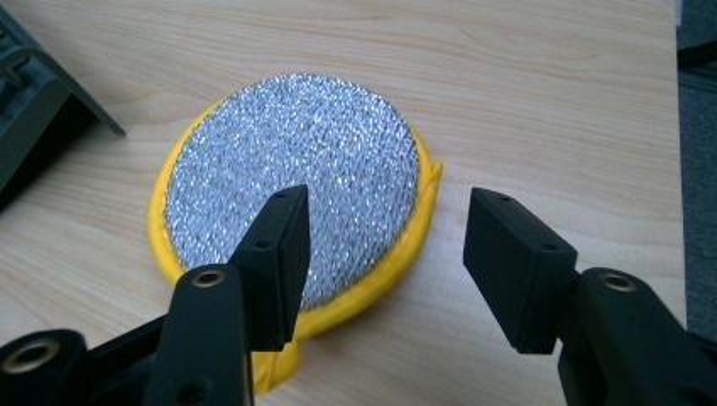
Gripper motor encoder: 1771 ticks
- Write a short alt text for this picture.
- A robot gripper above a round silver pad with yellow edging on a wooden tabletop.
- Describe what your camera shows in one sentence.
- Two black gripper fingers reach over a light wood-grain surface where a round, sparkly silver pad with a yellow rim lies, with part of a dark object at the upper left.
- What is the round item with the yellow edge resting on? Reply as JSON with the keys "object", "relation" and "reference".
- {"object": "round silver pad with yellow edge", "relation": "on", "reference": "light wood-grain surface"}
- Tell me the distance from the viewpoint to the round scrubber seen at (325,168).
- approximately 14.8 centimetres
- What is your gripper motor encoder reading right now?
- My gripper motor encoder reads 1771 ticks.
